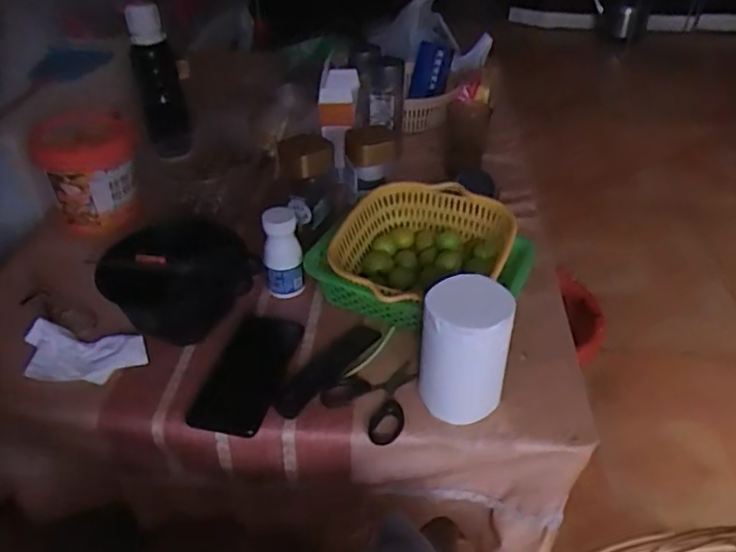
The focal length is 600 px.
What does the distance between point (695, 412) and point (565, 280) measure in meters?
0.360

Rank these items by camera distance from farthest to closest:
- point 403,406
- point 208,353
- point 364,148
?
point 364,148 → point 208,353 → point 403,406

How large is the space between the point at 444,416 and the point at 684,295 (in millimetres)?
1026

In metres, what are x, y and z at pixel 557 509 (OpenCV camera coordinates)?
(0.194, 0.240, 0.620)

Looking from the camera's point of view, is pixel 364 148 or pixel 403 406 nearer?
pixel 403 406

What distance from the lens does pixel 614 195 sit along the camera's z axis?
5.208 ft

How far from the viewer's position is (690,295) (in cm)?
139.3

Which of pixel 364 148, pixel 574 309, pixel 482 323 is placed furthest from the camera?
pixel 574 309

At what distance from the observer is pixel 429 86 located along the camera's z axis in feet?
3.947

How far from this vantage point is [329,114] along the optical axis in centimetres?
91.6

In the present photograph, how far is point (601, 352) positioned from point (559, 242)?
1.337ft

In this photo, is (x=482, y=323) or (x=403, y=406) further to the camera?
(x=403, y=406)

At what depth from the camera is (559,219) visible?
151.1 centimetres

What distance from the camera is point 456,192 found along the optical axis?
0.759 metres

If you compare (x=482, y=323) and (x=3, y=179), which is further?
(x=3, y=179)

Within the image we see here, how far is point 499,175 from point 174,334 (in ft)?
1.931

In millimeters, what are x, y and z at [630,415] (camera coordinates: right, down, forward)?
(484, 258, 1112)

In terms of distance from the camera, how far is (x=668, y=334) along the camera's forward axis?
132.1 centimetres

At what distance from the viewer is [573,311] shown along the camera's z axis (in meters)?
1.104

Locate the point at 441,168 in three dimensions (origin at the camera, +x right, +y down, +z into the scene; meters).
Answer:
(0.135, -0.199, 1.113)

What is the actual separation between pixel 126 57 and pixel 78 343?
579 millimetres

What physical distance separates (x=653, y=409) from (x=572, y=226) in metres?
0.551

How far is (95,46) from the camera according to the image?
3.702 ft
